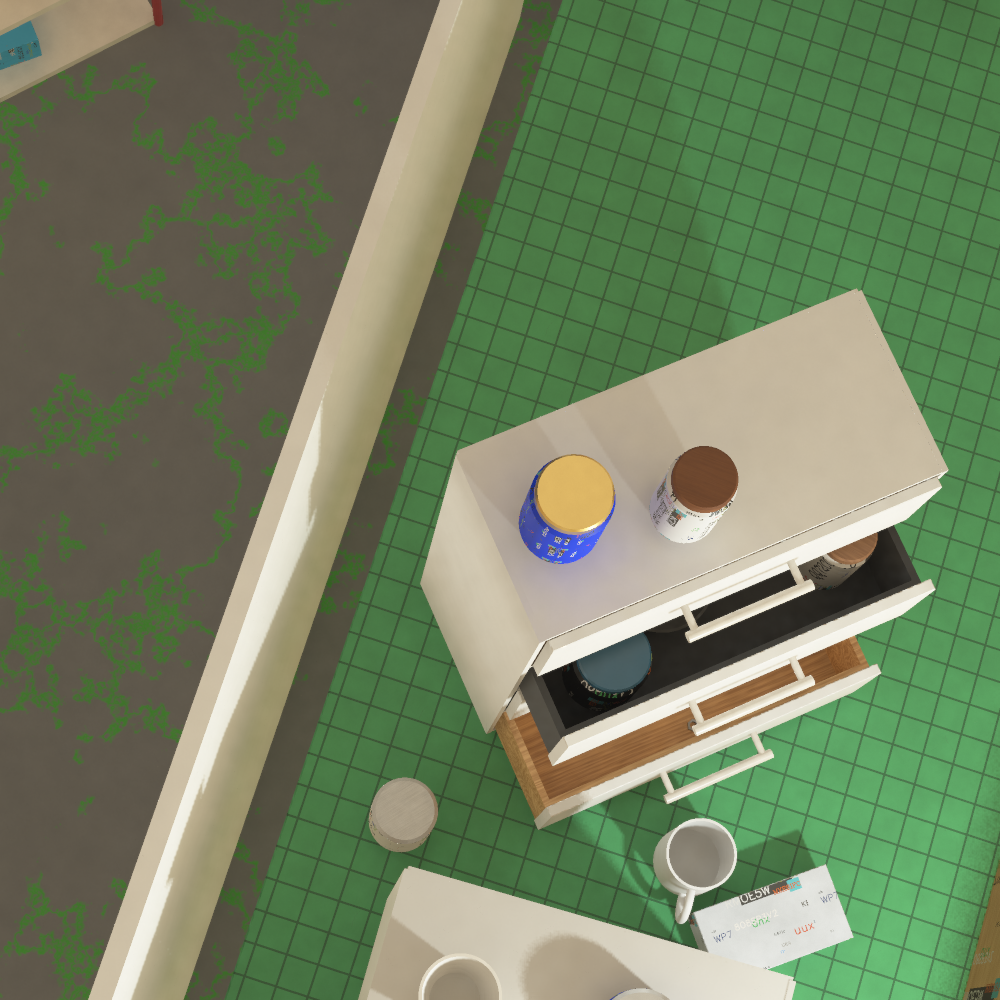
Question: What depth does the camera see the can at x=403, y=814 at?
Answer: 276 centimeters.

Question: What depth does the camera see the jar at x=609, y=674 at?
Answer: 249 centimeters.

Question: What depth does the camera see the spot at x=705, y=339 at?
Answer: 304 centimeters.

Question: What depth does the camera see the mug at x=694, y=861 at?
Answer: 289 centimeters.

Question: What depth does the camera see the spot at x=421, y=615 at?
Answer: 293 centimeters.

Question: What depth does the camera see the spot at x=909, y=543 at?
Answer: 300 centimeters.

